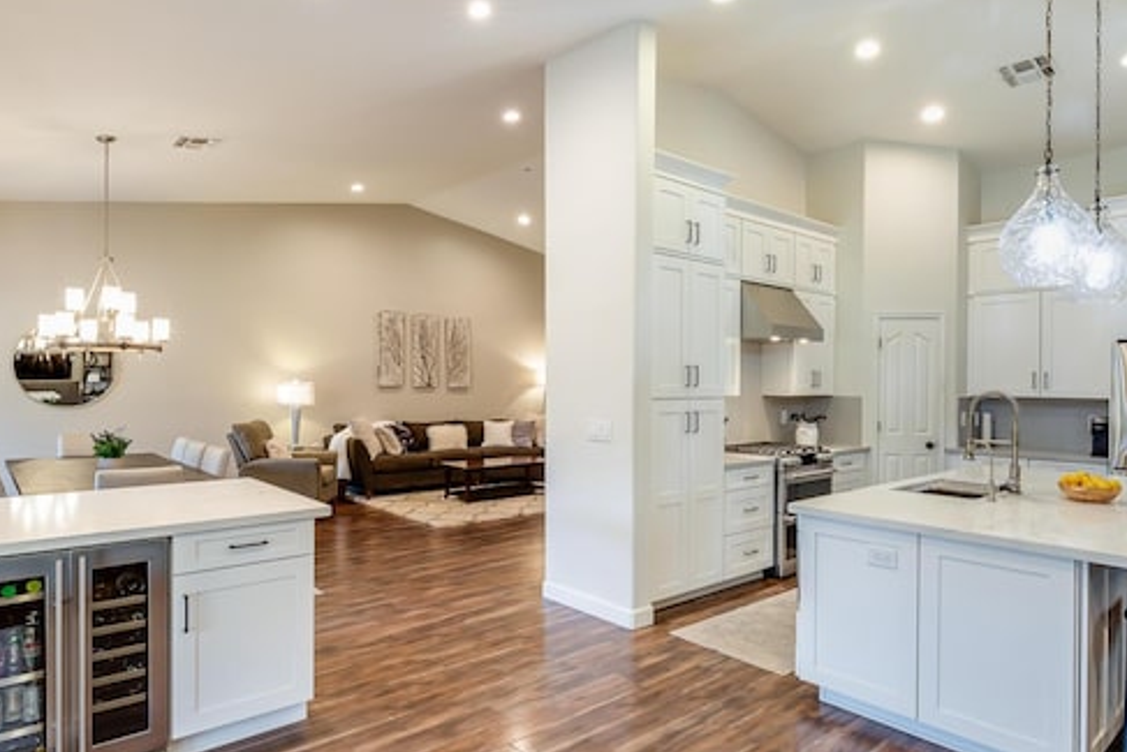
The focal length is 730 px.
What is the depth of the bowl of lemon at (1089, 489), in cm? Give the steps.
Edge pixels: (1057, 482), (1122, 492)
True size ≈ 29.5 cm
Size in pixels = √((1122 - 1057)² + (492 - 482)²) = 66 px
Distance = focal length × true size / size in pixels = 730 × 29.5 / 66 = 326.3 cm
